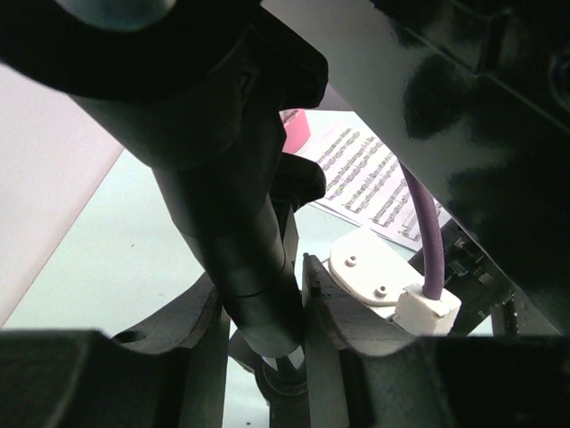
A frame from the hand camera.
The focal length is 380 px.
viewer distance to the spot at (310, 349):
100 millimeters
depth at the spot at (27, 213):
614 millimeters
the spot at (139, 292) distance from lens:
592 millimeters
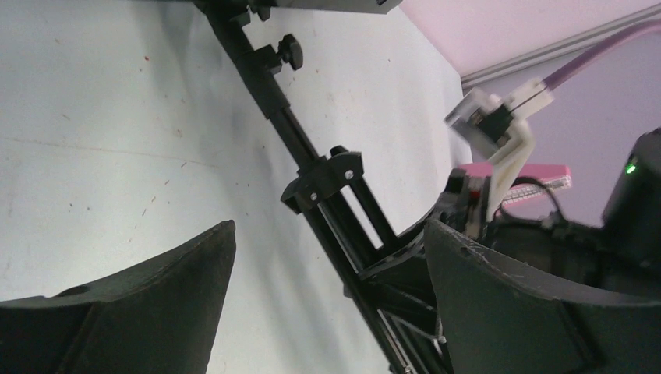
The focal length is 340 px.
viewer distance to the spot at (233, 37):
248 millimeters
depth at the spot at (407, 89):
604 millimeters
the spot at (317, 37) distance from lens:
415 millimeters
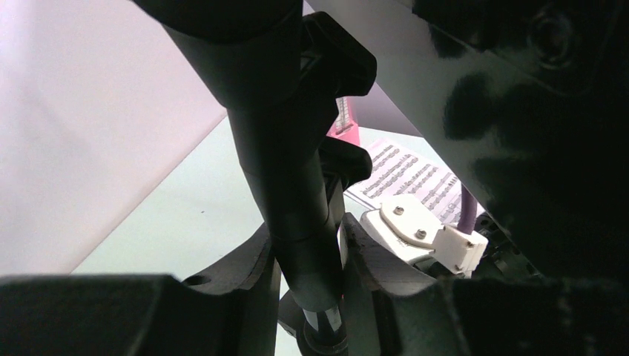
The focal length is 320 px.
viewer distance to the spot at (262, 282):
76 millimeters
depth at the spot at (127, 81):
602 millimeters
the spot at (109, 131) distance from lens:
587 millimeters
